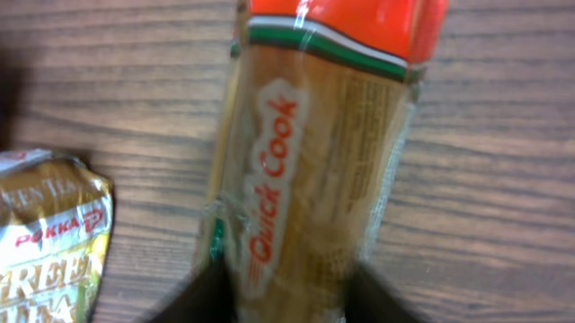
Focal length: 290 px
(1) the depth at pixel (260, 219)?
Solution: 0.071m
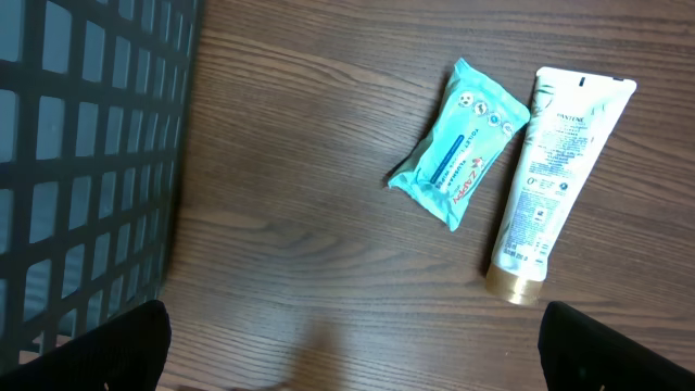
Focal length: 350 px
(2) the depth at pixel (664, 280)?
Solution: 0.358m
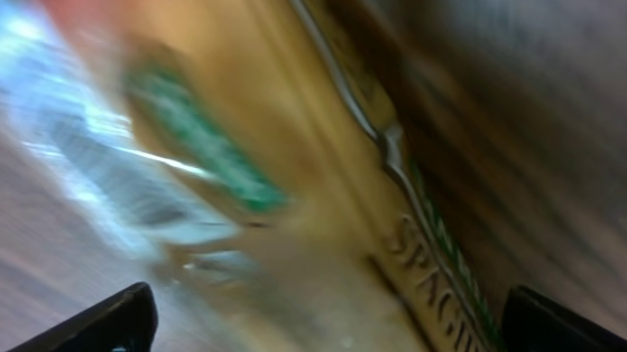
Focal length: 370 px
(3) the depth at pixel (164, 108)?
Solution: 0.054m
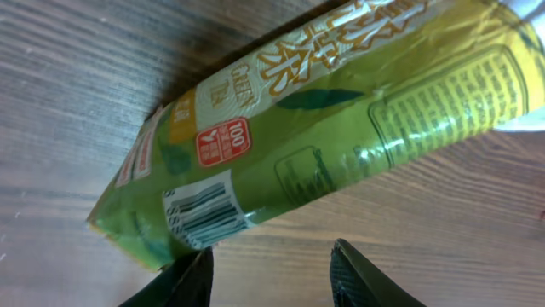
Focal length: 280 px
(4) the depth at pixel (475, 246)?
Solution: 0.207m
